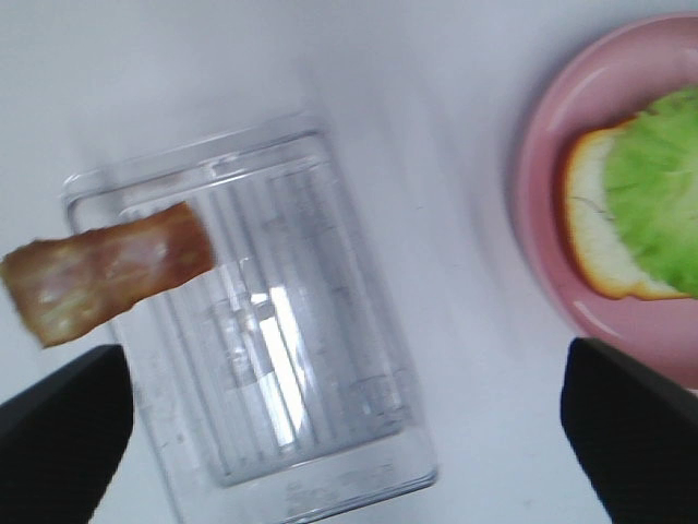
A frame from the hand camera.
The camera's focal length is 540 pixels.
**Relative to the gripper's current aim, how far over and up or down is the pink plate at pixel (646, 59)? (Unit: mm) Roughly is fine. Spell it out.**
right: one hundred seventy-four millimetres; up: fifty-eight millimetres

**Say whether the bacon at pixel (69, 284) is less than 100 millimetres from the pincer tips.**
no

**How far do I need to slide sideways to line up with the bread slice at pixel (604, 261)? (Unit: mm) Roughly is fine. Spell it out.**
right: one hundred forty-four millimetres

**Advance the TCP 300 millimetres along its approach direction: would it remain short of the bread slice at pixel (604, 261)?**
no

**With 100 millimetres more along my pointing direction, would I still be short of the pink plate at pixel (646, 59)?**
yes

